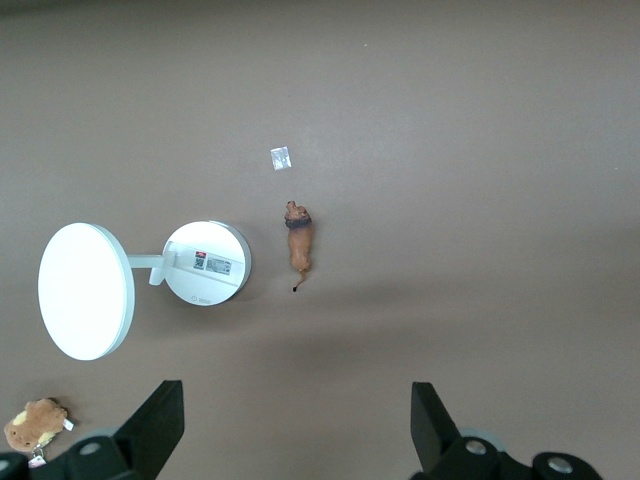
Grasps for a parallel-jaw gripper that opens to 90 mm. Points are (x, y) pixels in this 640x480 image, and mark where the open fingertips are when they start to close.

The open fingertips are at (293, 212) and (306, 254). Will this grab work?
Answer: No

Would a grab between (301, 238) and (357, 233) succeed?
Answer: No

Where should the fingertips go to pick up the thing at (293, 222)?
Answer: [[280, 241], [319, 238]]

